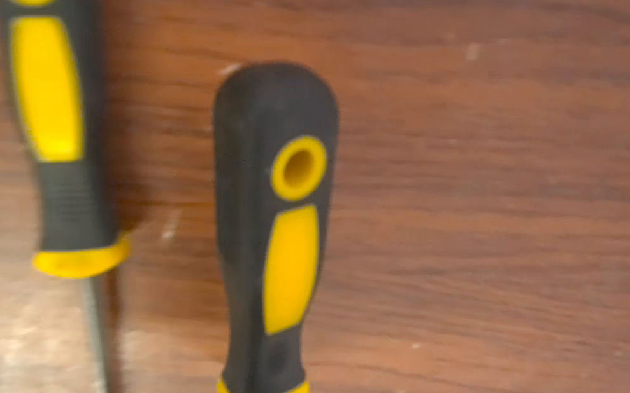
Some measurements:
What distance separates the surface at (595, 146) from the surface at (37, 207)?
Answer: approximately 0.136 m
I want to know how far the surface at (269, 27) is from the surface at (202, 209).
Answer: approximately 0.039 m
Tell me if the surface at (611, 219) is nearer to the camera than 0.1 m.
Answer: no
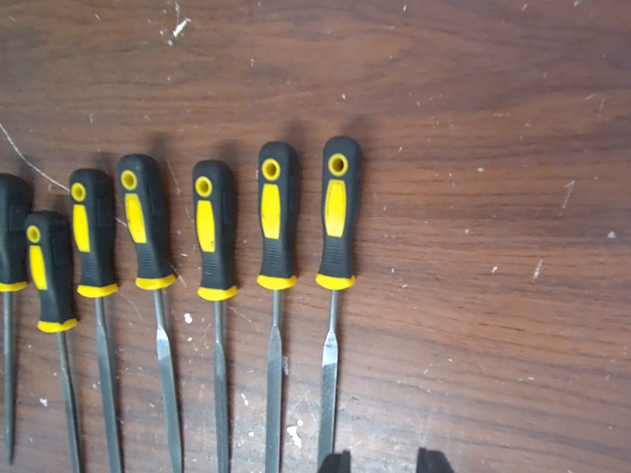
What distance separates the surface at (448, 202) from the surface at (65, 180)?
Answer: approximately 0.205 m
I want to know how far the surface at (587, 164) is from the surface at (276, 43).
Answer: approximately 0.144 m
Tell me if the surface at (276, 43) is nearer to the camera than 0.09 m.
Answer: no
